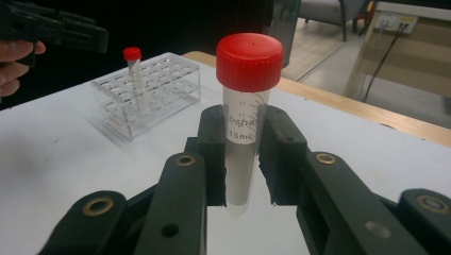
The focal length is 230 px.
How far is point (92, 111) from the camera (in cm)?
41.2
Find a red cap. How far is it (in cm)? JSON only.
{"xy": [249, 52], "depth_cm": 6.5}
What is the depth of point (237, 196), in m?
0.11
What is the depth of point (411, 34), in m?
1.17
